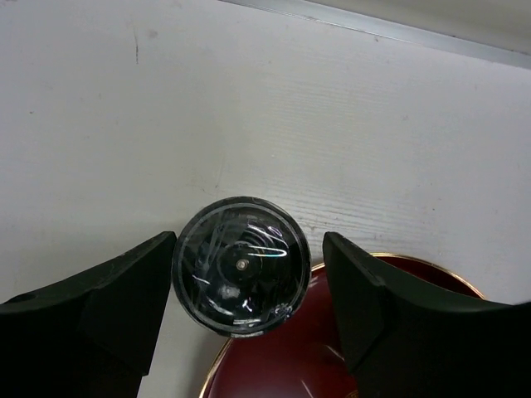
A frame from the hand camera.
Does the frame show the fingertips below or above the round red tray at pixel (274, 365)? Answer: above
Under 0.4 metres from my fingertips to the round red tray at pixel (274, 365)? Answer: yes
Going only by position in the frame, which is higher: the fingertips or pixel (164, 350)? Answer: the fingertips
